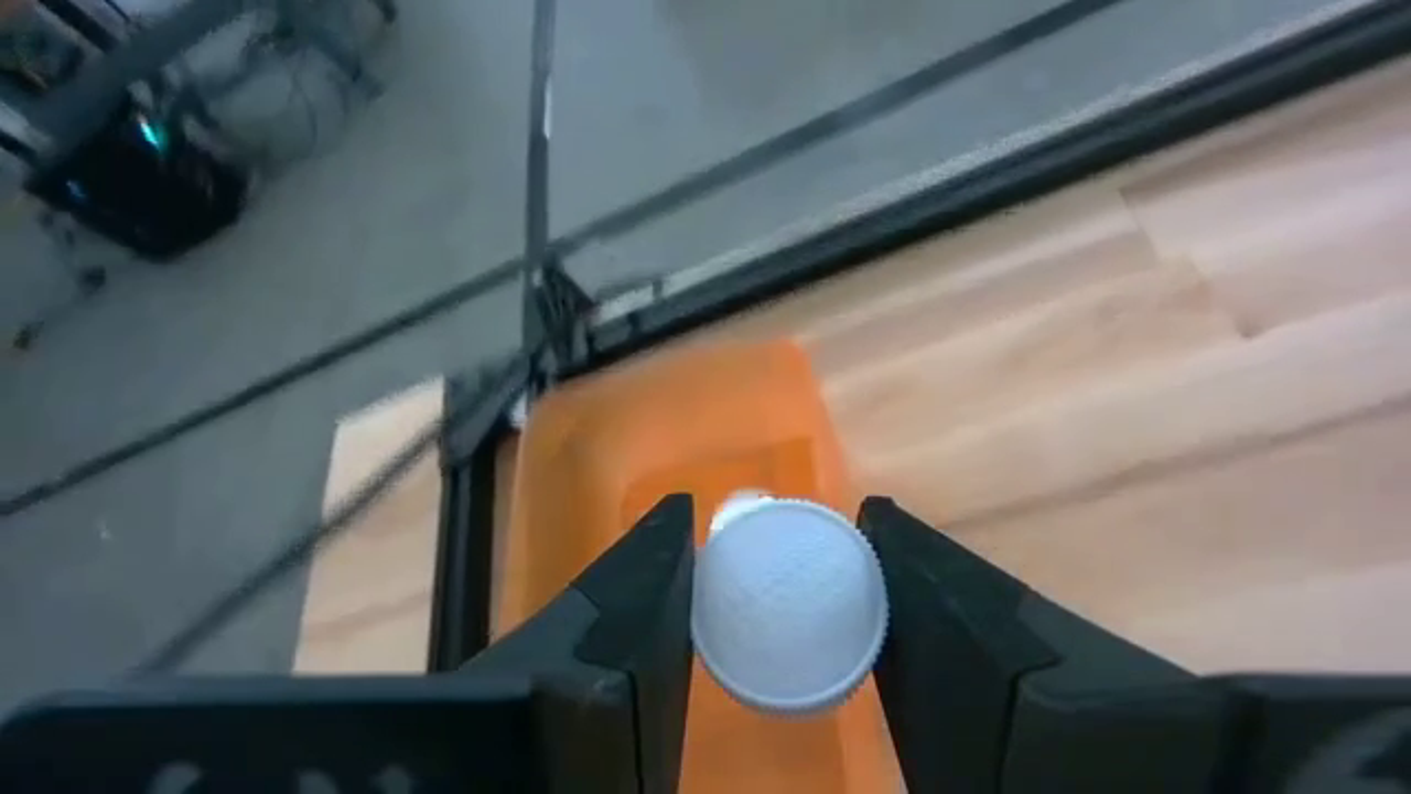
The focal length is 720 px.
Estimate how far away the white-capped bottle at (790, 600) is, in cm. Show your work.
Physical size: about 2.6 cm
Opposite edges: (775, 713), (804, 499)
Apparent size = sqrt((804 - 775)^2 + (713 - 499)^2) = 216 px
Depth = focal length * physical size / apparent size = 720 * 2.6 / 216 = 8.7 cm
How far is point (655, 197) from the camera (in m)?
1.744
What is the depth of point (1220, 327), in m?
0.267
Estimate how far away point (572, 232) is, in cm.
182.1
